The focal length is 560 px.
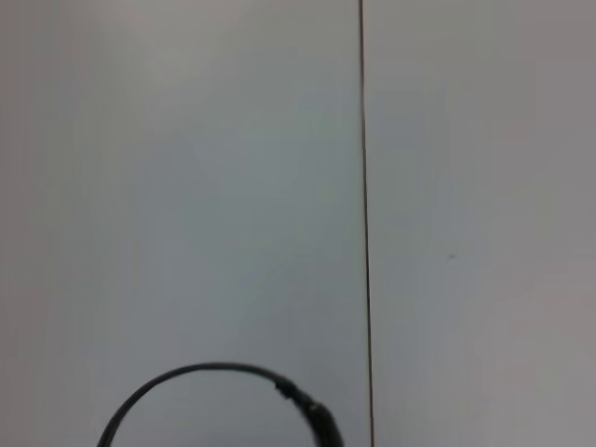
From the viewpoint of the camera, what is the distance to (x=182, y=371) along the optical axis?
540mm

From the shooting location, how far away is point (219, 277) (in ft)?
1.773

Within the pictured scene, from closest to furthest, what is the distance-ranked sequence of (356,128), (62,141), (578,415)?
(578,415) < (356,128) < (62,141)

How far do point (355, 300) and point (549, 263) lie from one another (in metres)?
0.167

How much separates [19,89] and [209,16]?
223mm

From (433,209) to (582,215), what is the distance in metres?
0.120

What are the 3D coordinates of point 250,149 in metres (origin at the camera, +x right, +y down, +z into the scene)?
(-0.052, -0.073, 0.545)

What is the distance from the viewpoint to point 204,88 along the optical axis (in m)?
0.561

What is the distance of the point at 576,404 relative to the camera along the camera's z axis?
46.0 cm

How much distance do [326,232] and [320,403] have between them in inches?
6.08

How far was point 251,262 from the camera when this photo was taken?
0.534 meters

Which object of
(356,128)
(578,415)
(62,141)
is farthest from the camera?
(62,141)

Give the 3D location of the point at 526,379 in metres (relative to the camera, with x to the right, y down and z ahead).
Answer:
(0.184, 0.128, 0.471)

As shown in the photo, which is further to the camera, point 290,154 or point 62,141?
point 62,141

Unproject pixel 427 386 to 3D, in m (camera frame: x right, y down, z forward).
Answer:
(0.106, 0.140, 0.488)

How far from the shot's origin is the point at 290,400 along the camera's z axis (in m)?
0.515

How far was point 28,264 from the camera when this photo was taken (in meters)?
0.587

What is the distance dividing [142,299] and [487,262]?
326mm

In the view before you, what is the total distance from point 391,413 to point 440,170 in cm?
21.7

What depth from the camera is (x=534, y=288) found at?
0.476m

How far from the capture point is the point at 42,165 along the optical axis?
593 mm

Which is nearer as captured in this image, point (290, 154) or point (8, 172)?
point (290, 154)

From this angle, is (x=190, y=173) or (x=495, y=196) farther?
(x=190, y=173)
